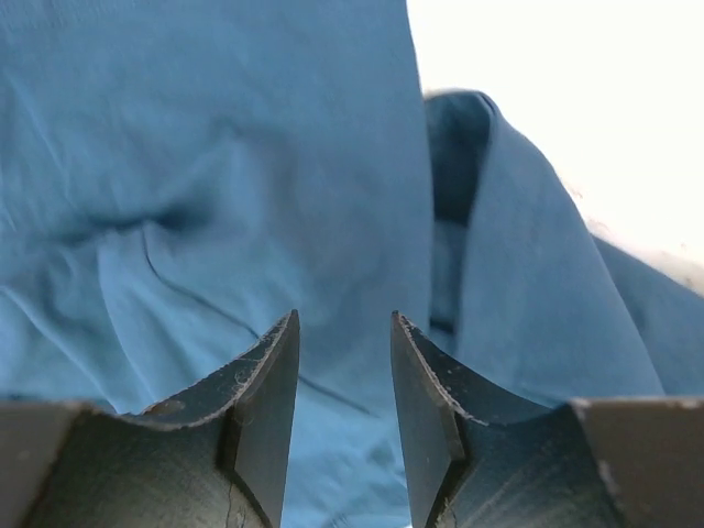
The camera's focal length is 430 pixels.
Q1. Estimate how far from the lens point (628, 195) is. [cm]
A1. I'd say 19.4cm.

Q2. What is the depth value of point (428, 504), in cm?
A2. Estimated at 8.0cm.

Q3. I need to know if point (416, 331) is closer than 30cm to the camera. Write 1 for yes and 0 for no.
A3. 1

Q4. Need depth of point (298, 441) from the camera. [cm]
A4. I'd estimate 17.2cm.

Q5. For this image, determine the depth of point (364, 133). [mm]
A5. Maybe 185mm.

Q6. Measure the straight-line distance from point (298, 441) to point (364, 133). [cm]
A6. About 13.1cm apart.

